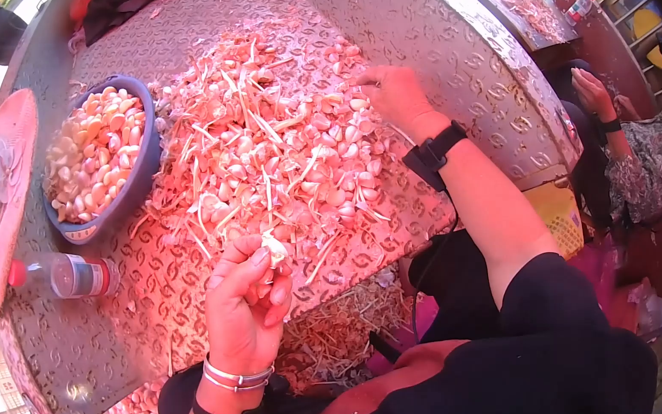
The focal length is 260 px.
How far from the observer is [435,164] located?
289mm

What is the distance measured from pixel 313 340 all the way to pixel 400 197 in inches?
18.06

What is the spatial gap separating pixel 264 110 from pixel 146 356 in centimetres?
47.3

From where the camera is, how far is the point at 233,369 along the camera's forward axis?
0.569 ft

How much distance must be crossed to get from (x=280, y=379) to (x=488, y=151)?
1.296 feet

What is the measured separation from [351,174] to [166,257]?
32.0 centimetres

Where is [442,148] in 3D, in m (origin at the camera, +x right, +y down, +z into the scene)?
(0.126, -0.067, 0.276)

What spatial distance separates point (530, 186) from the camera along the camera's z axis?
27.1 centimetres

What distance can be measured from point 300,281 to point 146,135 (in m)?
0.301

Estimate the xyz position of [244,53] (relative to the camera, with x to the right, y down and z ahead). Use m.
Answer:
(-0.160, -0.299, 0.424)

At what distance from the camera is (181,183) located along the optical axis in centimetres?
35.9

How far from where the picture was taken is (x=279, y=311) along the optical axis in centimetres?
21.0

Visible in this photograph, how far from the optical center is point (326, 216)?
1.188 feet

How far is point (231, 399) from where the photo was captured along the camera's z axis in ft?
0.564

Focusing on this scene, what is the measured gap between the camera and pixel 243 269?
0.626 ft

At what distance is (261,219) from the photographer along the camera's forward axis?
0.358 metres

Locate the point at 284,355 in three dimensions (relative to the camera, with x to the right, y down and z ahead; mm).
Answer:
(-128, 420, 655)

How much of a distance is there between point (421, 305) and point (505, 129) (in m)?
0.578
